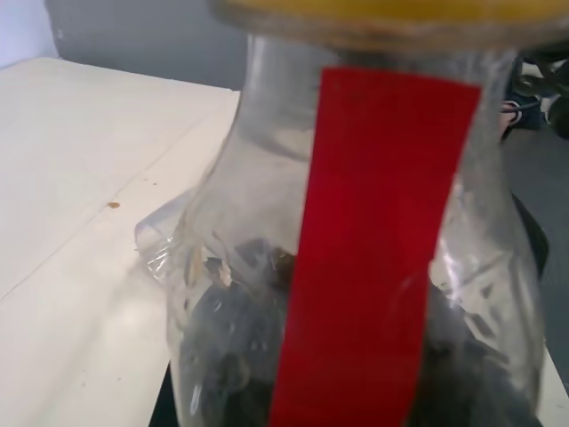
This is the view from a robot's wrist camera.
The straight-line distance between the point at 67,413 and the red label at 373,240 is 8.3 inches.
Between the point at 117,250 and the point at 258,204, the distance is 7.9 inches.
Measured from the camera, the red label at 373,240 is 2.2 inches away.
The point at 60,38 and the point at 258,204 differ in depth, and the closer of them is the point at 258,204.
